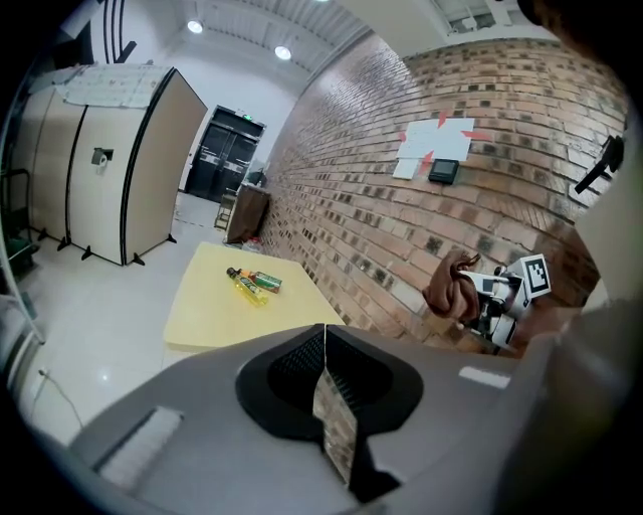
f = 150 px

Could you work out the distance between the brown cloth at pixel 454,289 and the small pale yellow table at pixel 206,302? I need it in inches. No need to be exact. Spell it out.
twenty-three inches
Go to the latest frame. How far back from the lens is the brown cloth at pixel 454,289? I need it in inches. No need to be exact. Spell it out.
seven inches
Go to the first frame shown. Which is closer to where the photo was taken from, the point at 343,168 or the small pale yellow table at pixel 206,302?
the small pale yellow table at pixel 206,302
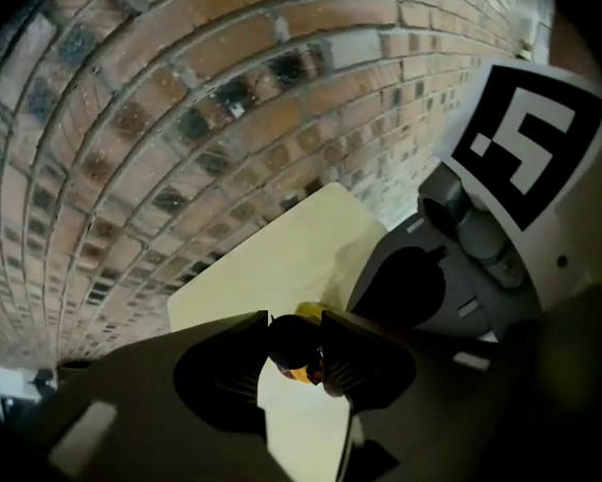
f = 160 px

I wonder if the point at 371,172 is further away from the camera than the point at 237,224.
yes
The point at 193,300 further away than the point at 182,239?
yes
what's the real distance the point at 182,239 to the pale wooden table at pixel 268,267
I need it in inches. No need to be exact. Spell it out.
seven inches
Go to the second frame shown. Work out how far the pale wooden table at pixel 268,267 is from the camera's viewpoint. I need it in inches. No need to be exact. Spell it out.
thirteen inches
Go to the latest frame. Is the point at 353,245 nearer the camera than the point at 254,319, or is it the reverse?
the point at 254,319
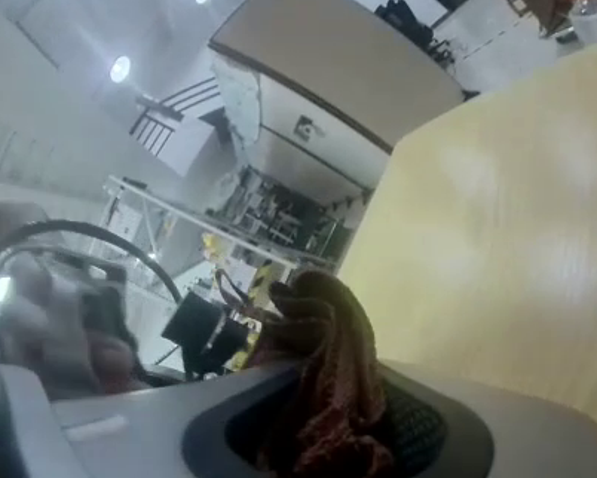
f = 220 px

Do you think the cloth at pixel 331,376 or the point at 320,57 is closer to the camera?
the cloth at pixel 331,376
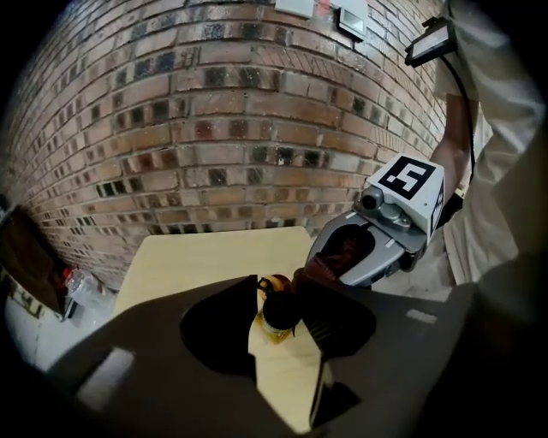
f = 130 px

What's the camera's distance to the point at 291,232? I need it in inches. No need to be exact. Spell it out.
eighteen inches
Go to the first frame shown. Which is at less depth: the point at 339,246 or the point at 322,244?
the point at 339,246
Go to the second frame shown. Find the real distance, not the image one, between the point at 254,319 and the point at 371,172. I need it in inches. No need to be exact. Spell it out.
nineteen inches
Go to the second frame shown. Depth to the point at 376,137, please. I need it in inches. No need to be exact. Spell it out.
thirteen inches
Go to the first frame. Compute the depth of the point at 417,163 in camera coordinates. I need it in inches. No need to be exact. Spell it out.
nineteen inches
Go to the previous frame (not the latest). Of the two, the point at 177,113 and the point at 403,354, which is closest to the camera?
the point at 403,354
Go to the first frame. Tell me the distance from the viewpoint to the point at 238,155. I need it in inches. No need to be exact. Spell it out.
one hundred fifty-four inches
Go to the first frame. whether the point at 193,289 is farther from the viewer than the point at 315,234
no
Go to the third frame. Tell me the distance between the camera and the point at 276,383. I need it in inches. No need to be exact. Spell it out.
three inches
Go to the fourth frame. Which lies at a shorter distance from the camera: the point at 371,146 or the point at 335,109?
the point at 335,109
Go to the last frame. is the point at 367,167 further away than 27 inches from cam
no
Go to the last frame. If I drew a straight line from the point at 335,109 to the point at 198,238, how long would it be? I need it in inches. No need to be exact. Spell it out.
twenty-two inches
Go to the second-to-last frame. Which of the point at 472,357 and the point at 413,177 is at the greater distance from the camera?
the point at 413,177
